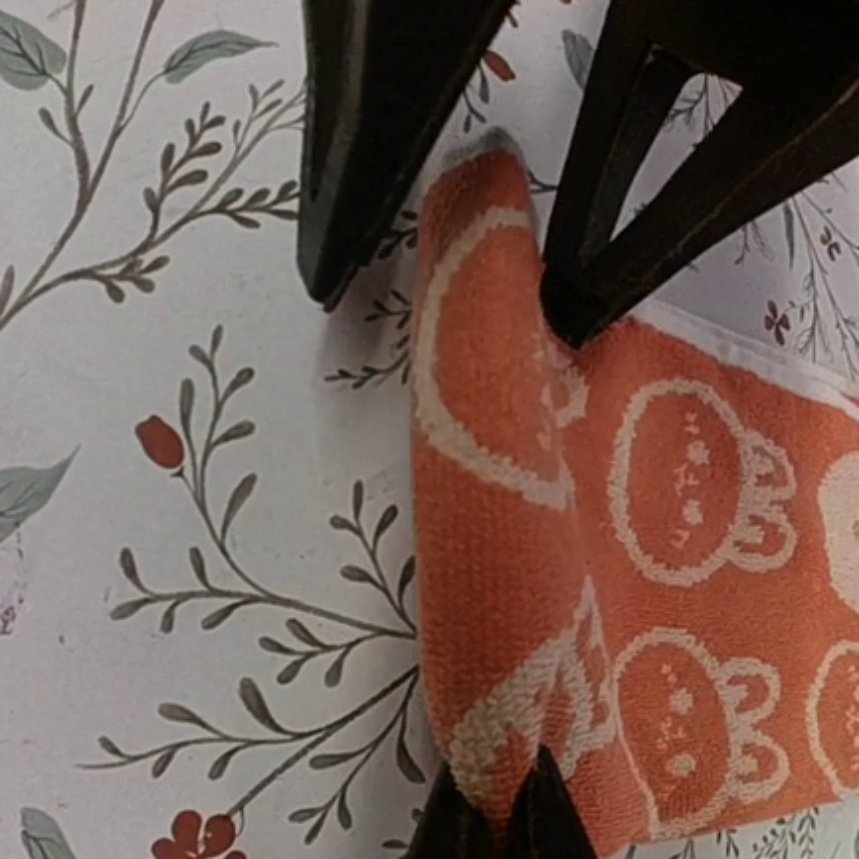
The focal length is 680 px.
If this photo were printed as a transparency, would the orange towel seen at x=693, y=549 appear on the right or left when viewed face-up? Right.
Using clock directions with 12 straight ahead, is the floral cloth seen at x=139, y=584 nearer 9 o'clock or 3 o'clock for someone in front of the camera facing it? 3 o'clock.
